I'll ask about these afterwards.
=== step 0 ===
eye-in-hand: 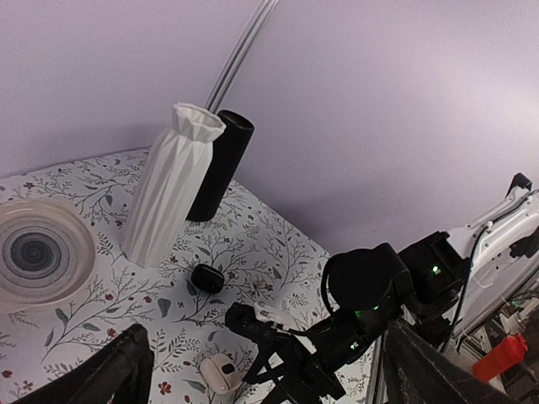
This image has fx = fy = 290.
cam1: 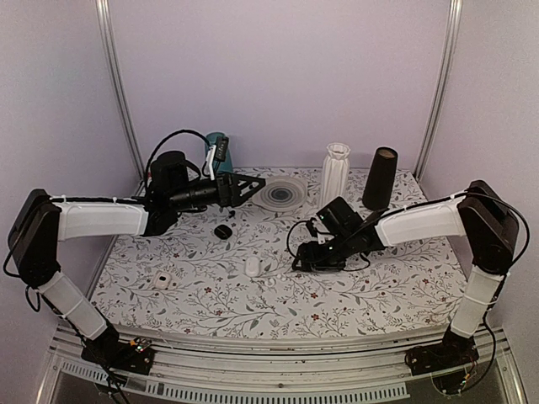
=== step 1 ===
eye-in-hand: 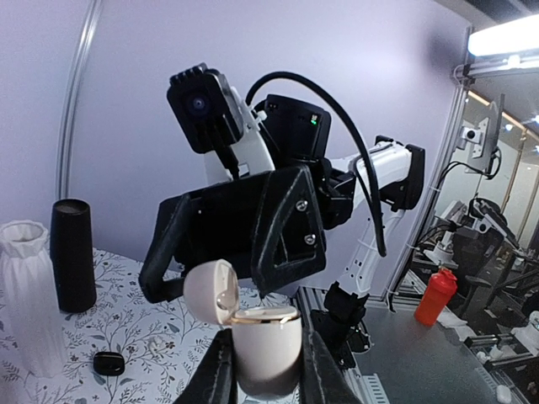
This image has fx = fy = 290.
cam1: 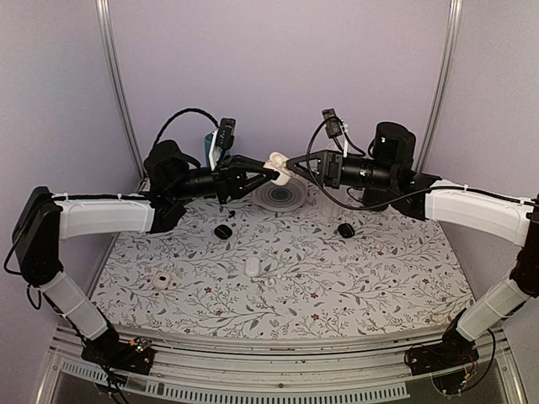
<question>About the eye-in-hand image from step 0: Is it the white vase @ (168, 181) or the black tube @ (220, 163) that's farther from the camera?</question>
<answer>the black tube</answer>
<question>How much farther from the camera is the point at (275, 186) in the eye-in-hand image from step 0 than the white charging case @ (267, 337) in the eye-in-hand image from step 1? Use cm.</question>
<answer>73 centimeters</answer>
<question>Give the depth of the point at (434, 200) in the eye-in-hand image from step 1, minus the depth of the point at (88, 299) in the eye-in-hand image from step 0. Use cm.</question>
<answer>42 centimeters</answer>
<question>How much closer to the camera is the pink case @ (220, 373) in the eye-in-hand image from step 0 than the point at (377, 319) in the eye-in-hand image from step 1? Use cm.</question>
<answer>38 centimeters</answer>
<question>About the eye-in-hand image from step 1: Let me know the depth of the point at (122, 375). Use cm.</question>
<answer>around 36 centimeters</answer>
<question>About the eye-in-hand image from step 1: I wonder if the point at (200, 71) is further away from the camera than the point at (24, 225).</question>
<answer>no</answer>
